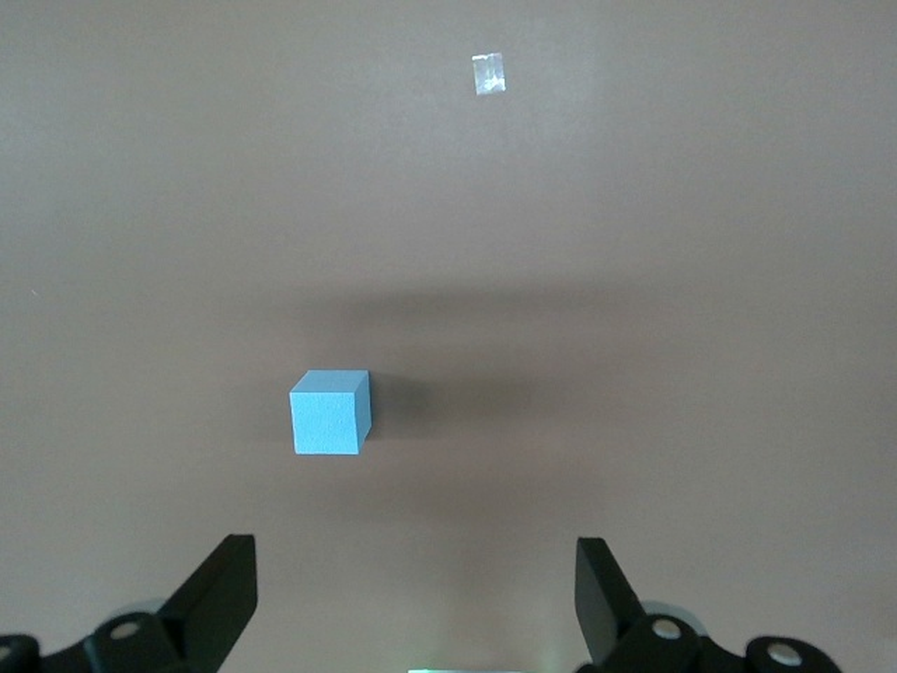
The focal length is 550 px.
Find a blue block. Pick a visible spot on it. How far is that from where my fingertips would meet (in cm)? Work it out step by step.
Where the fingertips would meet: at (418, 548), depth ≈ 16.4 cm
Blue block: at (331, 398), depth ≈ 47.7 cm
Ahead = object depth − fingertip depth = 47.7 − 16.4 = 31.3 cm
Right of the fingertips ≈ -9.6 cm
Down from the fingertips ≈ -1.3 cm
Straight-line distance = √(ahead² + right² + down²) = √(31.3² + (-9.6)² + (-1.3)²) = 32.8 cm
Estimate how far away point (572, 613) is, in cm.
60.7
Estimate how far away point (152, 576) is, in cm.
62.2
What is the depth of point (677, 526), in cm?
57.1
